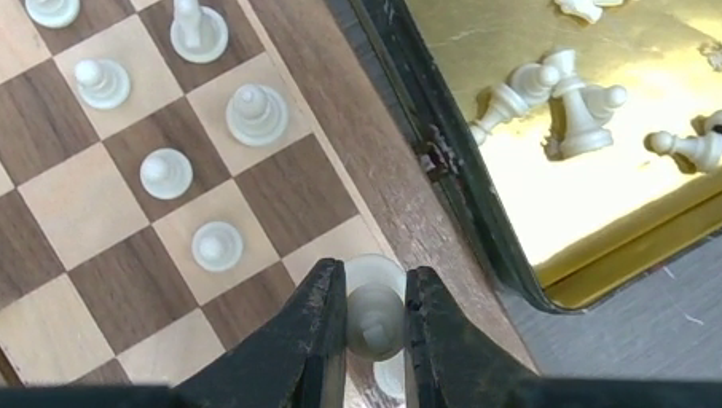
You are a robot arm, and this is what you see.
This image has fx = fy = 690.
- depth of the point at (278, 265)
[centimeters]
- 22.4 cm
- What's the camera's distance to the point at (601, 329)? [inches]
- 10.3 in
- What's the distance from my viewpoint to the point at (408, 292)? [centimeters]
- 12.6 cm
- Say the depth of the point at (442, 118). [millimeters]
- 209 mm
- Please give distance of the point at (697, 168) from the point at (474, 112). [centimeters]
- 9.0 cm
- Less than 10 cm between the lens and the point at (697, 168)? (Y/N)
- N
